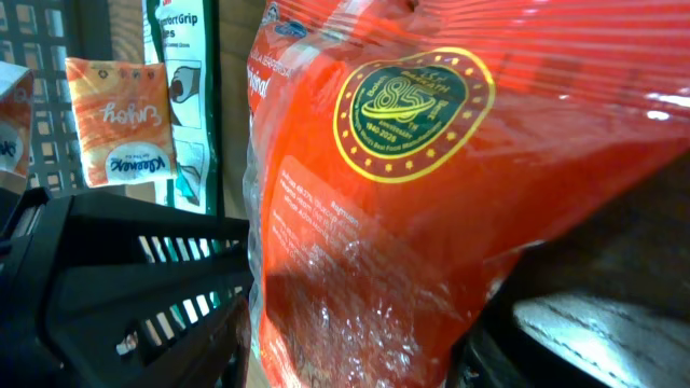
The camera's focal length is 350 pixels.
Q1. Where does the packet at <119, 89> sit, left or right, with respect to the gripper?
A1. Left.

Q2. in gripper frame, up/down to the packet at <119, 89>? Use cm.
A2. Up 4.1 cm.

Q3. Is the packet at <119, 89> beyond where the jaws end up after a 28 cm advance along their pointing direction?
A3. No.

